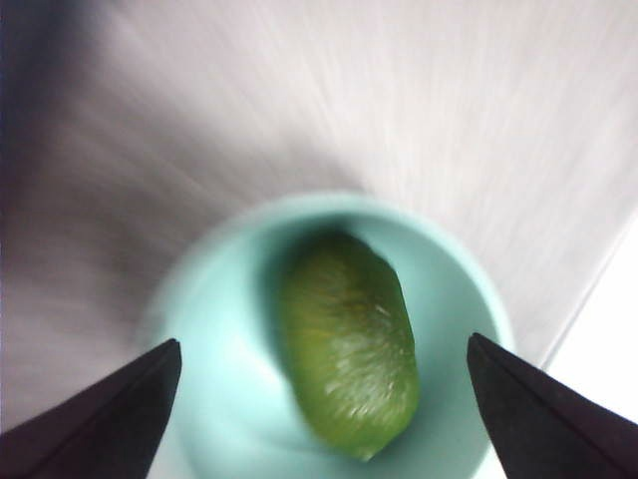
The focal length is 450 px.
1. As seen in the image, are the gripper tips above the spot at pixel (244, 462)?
yes
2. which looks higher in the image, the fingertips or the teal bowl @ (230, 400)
the fingertips
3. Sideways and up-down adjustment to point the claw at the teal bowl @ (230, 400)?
left: 42 millimetres, then down: 61 millimetres
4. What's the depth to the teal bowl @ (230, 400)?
193 millimetres
